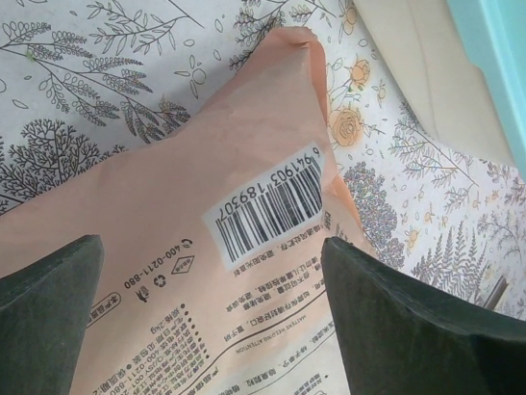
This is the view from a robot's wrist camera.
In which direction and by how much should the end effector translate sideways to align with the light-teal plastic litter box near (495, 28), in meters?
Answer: For the light-teal plastic litter box near (495, 28): 0.134 meters right.
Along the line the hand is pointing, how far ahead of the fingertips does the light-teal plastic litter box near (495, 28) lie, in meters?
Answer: The light-teal plastic litter box near (495, 28): 0.103 meters.
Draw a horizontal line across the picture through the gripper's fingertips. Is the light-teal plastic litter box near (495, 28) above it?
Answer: Yes.
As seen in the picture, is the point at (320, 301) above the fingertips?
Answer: No.
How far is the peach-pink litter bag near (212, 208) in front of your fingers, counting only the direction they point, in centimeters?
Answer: Something like 2.5 centimeters.
